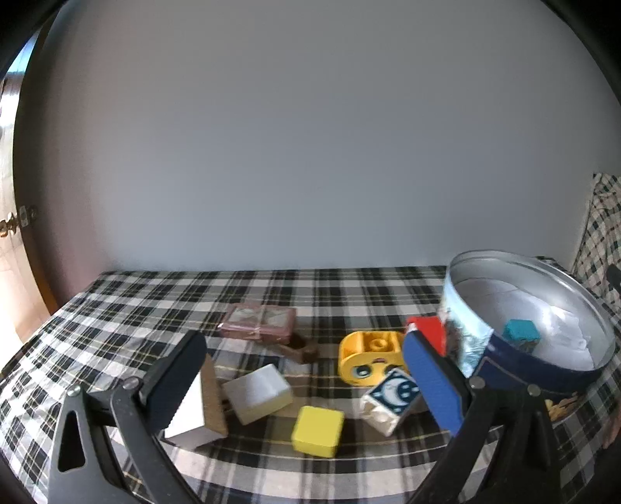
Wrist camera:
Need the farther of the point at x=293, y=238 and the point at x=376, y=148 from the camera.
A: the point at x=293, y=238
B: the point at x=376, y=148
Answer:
A
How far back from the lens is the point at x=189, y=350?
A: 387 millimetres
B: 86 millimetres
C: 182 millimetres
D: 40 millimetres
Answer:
B
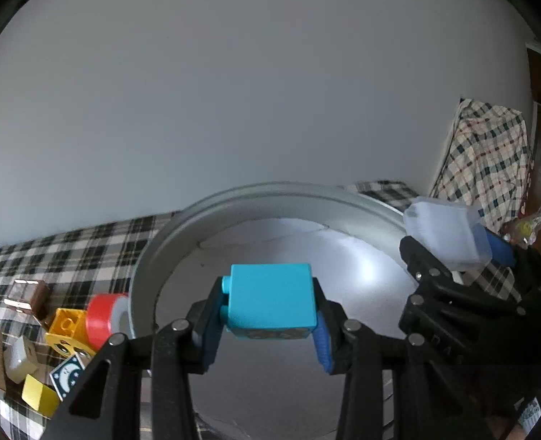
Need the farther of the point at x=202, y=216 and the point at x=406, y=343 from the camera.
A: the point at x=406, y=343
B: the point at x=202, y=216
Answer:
B
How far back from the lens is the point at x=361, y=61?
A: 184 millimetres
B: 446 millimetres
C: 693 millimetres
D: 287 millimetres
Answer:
D
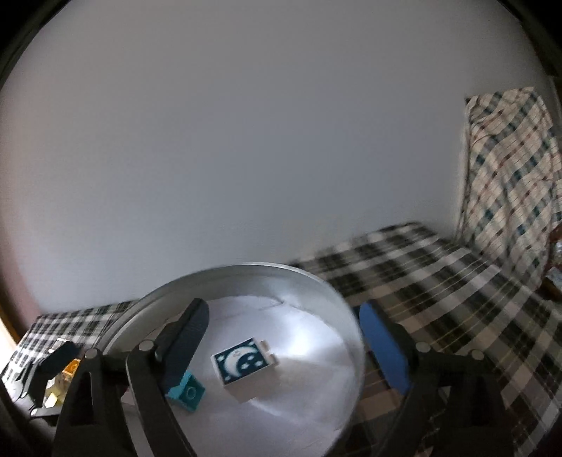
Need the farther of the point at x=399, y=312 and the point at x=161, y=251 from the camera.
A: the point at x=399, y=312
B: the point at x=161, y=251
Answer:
B
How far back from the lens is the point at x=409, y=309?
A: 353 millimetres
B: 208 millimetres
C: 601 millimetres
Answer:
B
